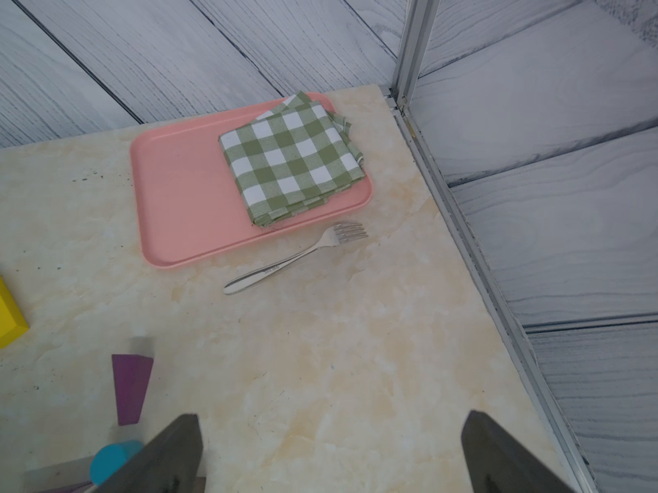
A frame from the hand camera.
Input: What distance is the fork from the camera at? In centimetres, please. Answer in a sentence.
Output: The distance from the camera to the fork is 34.8 cm.
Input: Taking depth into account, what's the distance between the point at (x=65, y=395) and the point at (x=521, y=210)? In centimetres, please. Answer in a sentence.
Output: The segment joining the point at (x=65, y=395) and the point at (x=521, y=210) has a length of 54.3 cm.
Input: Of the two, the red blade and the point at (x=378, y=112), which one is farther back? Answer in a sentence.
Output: I'd need a view that shows the red blade, and this one doesn't.
